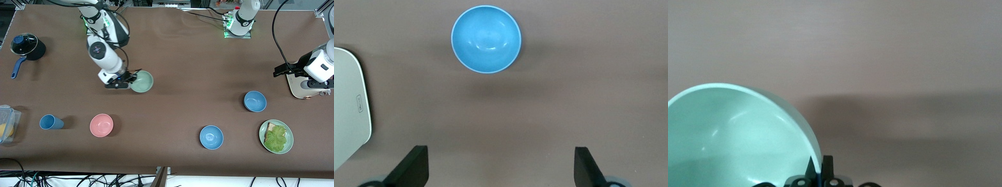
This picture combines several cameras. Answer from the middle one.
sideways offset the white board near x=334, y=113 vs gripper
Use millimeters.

316 to the left

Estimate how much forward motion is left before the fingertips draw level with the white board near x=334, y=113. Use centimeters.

26.8

